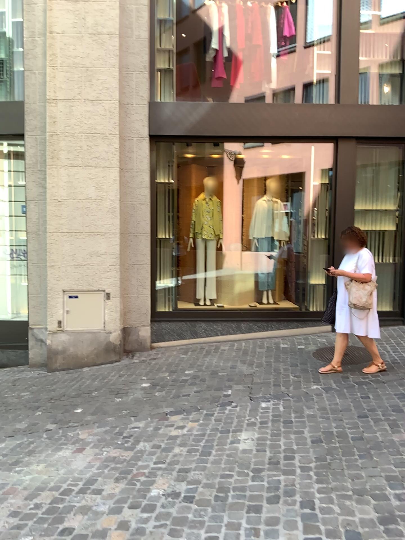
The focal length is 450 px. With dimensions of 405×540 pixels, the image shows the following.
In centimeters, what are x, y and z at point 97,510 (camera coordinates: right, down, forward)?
(-63, 143, 266)

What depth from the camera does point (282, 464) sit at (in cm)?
300

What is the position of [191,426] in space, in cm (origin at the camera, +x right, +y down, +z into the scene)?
(-10, 133, 380)

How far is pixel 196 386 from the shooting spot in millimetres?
4891

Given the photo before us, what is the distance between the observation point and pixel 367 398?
4129 millimetres

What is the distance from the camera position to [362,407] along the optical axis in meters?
3.92

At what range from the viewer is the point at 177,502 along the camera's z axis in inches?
105

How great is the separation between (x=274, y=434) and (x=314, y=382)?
1.39 m

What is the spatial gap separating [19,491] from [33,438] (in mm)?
967

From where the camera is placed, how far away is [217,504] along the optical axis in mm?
2594

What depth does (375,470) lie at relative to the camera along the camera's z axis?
2.84m

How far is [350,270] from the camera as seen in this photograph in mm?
4684

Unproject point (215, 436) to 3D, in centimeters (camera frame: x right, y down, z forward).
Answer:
(9, 132, 354)

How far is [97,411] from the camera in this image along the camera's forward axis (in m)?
4.42
